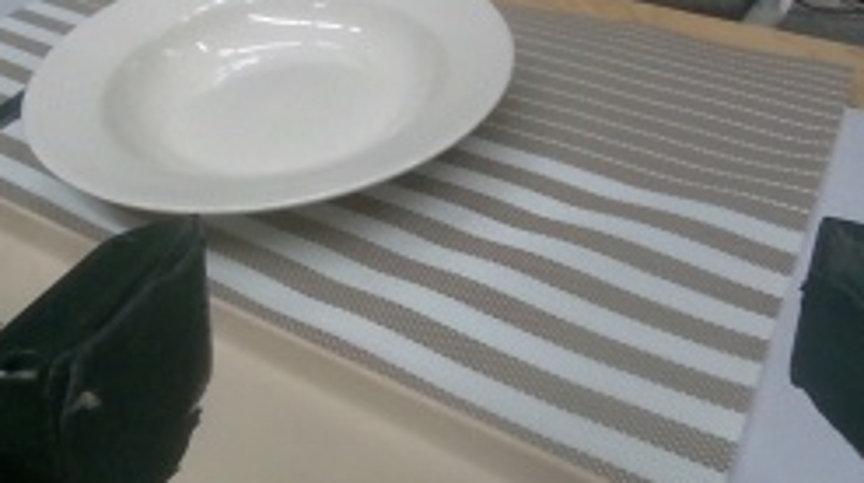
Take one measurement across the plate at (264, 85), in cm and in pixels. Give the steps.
Actual size ≈ 20.7 cm
Edges: (25, 131), (509, 34)
Size in pixels = √((509 - 25)² + (131 - 34)²) = 494 px
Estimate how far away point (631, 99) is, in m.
0.361
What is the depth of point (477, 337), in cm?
25.9
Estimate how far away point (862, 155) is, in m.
0.322
